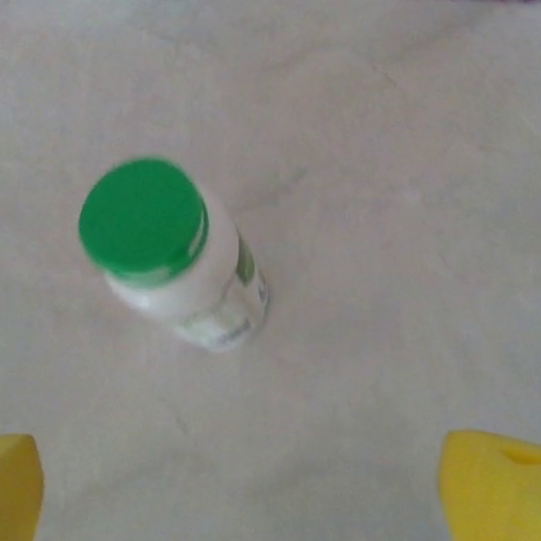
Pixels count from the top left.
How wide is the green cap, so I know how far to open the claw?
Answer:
I'd put it at 1.5 inches.
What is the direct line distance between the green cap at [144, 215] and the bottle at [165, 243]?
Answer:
0.5 inches or so.
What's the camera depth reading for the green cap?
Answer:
Looks like 6.8 inches.
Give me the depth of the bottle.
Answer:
That's 6.6 inches.
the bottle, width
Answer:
Approximately 1.9 inches.
